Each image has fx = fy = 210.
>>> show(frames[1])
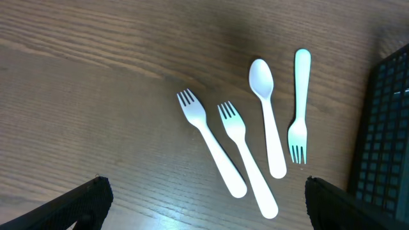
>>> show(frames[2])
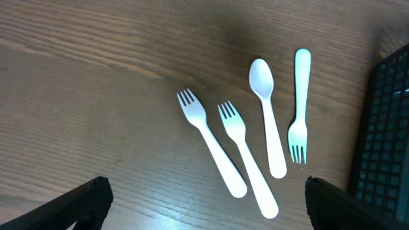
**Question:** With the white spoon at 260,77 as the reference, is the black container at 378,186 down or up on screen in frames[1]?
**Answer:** down

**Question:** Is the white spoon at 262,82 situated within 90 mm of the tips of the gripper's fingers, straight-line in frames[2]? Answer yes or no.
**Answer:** no

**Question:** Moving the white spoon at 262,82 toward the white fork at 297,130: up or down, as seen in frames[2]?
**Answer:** down

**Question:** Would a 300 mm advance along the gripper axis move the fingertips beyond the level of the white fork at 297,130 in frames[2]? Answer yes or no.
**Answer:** yes

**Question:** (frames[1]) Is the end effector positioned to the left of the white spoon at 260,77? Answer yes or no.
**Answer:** yes

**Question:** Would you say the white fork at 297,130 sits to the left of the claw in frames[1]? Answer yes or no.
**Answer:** no

